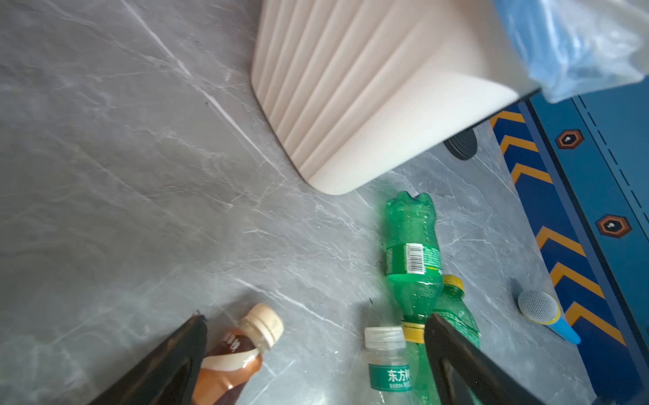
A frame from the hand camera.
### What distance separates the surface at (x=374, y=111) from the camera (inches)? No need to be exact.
6 inches

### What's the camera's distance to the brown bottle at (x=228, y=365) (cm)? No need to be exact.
16 centimeters

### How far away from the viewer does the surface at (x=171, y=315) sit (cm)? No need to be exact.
18 centimeters

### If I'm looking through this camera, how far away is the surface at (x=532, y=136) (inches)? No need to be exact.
24 inches

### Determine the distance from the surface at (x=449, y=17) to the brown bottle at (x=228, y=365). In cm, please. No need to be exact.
23 centimeters

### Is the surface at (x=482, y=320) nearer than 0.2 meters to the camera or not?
No

